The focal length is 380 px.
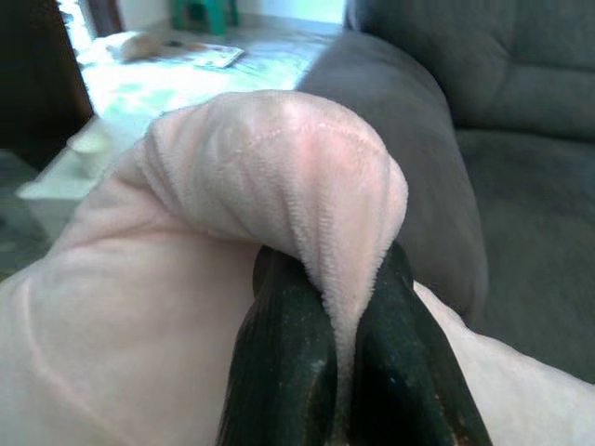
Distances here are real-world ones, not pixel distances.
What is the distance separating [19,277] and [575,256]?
53.5 cm

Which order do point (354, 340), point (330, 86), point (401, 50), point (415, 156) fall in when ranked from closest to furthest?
point (354, 340)
point (415, 156)
point (330, 86)
point (401, 50)

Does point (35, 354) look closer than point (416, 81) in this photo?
Yes

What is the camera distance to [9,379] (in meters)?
0.103

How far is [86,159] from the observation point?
722mm

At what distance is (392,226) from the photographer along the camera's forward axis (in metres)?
0.069

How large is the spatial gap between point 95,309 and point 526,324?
43.3 centimetres

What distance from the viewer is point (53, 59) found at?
0.823 meters

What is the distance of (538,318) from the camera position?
405 mm

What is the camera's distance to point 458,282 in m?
0.327

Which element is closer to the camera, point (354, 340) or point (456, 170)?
point (354, 340)

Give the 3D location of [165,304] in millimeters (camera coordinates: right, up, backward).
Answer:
(-39, -25, -110)

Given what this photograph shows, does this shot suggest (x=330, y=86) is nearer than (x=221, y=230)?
No

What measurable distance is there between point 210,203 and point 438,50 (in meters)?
0.717

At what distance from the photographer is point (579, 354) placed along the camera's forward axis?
391 millimetres

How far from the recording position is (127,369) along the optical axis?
0.104 metres

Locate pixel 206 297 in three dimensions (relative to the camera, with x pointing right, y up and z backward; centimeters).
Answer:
(-2.7, -2.3, -11.0)

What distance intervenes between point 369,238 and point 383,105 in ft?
1.379

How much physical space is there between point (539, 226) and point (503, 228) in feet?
0.156

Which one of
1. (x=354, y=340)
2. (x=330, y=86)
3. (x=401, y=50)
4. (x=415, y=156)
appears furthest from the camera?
(x=401, y=50)

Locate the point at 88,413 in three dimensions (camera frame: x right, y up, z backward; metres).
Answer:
(-0.056, -0.052, -0.100)

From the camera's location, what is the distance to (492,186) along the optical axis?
0.554 meters
